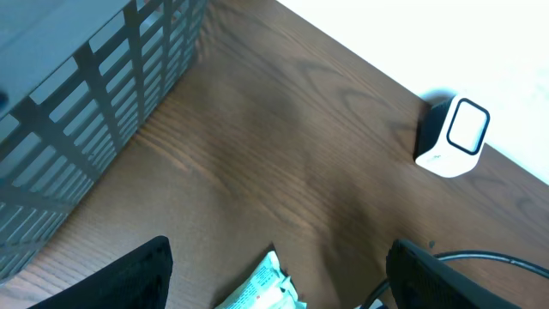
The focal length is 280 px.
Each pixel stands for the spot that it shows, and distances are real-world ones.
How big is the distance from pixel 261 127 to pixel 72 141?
0.266 m

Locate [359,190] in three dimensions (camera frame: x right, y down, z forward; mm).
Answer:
(133, 58, 445)

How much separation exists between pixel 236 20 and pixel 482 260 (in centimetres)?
59.8

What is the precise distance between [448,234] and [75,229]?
21.82 inches

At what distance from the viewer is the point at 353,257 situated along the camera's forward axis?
409 millimetres

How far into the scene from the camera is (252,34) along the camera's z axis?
46.1 cm

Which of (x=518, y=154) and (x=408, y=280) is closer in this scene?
(x=408, y=280)

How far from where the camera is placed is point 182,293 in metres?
0.324

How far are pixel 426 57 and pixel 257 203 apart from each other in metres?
0.384

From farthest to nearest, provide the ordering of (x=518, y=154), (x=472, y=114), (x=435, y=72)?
(x=518, y=154), (x=435, y=72), (x=472, y=114)

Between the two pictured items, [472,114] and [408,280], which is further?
[472,114]

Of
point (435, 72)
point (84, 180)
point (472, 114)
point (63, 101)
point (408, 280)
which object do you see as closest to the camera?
point (408, 280)

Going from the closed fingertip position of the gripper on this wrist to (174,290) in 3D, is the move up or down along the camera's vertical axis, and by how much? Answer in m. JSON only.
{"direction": "down", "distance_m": 0.124}

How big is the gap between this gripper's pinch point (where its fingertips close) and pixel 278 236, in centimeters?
29.6

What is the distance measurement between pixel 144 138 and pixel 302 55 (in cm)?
29.2

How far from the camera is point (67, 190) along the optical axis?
227 millimetres

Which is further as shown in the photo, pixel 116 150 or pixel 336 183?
pixel 336 183

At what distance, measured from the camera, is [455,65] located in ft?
1.548

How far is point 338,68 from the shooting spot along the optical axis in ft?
1.656

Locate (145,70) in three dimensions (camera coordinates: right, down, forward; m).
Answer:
(-0.105, -0.067, 0.222)

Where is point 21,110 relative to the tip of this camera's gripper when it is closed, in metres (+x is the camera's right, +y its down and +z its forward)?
(-0.106, -0.052, 0.020)

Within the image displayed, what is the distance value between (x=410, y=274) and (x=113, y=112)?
22.2 cm

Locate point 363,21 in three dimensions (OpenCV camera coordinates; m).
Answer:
(0.149, -0.228, 0.475)

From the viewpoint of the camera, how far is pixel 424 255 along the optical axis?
78mm

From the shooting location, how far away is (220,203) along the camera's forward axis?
1.205 feet

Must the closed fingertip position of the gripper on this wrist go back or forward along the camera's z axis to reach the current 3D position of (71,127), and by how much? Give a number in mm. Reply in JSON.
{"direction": "forward", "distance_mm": 72}

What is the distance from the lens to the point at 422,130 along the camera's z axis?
1.714ft
